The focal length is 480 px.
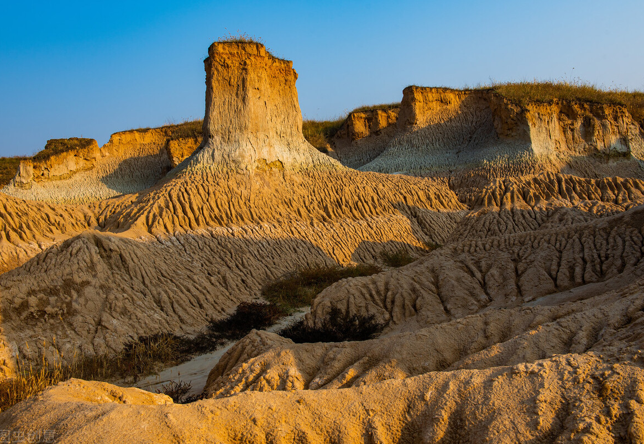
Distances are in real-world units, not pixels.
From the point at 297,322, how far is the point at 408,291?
2.18 meters

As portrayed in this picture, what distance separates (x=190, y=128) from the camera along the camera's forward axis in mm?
26626

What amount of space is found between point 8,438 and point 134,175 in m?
22.6

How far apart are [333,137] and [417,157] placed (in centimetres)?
845

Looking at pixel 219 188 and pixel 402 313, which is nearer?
pixel 402 313

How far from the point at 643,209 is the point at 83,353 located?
34.8 feet

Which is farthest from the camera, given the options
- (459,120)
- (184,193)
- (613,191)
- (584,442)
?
(459,120)

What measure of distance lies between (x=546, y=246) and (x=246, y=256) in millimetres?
7409

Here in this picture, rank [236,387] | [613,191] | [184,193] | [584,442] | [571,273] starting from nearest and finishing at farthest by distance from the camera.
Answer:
[584,442], [236,387], [571,273], [184,193], [613,191]

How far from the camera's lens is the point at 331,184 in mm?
16945

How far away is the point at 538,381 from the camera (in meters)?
3.45

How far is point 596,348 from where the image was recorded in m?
4.00

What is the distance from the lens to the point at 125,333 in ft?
28.4

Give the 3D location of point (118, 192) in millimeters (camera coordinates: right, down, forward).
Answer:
(-10025, -1442, 23461)

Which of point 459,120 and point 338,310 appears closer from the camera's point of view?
point 338,310

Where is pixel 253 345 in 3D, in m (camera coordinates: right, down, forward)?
(-0.91, 1.65, 6.35)

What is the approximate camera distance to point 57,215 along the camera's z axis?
13.5 metres

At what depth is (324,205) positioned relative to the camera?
53.0 ft

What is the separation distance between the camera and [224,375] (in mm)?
6085

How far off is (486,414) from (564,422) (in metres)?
0.48

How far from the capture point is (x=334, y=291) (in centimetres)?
889

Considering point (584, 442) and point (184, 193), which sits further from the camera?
point (184, 193)

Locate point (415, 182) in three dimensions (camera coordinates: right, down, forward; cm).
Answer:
(393, -167, 1988)
